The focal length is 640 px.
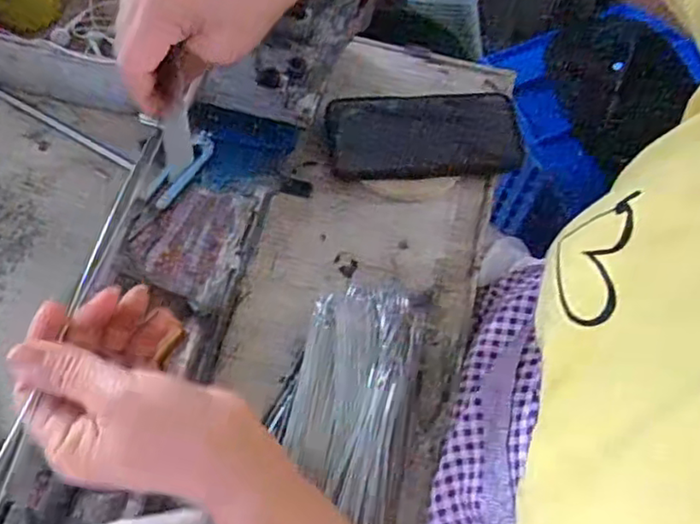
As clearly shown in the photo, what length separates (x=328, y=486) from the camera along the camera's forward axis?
45.5 centimetres

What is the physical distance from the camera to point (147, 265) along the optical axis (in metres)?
0.47

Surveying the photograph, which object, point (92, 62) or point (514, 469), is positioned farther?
point (92, 62)

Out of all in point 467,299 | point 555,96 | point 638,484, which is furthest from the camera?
point 555,96

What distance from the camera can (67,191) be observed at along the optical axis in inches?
21.14

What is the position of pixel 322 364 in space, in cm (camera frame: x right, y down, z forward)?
(-2.1, 7.6, 47.6)

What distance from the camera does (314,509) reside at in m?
0.32

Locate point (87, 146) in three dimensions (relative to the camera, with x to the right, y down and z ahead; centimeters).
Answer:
(-23.0, -10.1, 55.1)

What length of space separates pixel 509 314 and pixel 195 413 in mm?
264

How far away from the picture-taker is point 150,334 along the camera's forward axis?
42.9cm

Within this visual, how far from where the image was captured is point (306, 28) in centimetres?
52.1

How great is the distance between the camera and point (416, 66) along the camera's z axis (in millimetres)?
627

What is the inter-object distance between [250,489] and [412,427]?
0.21 metres

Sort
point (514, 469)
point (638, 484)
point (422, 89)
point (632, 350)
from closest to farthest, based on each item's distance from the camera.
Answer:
1. point (638, 484)
2. point (632, 350)
3. point (514, 469)
4. point (422, 89)

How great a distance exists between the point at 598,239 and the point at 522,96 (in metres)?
0.44

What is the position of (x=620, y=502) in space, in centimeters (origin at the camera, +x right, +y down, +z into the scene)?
(10.8, 9.6, 26.2)

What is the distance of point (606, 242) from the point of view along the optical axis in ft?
1.03

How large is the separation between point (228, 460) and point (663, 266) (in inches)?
8.38

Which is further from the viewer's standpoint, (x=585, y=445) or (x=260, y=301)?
(x=260, y=301)

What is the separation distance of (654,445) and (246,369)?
0.980 ft

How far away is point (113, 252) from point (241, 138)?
135 mm

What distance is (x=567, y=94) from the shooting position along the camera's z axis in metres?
0.72
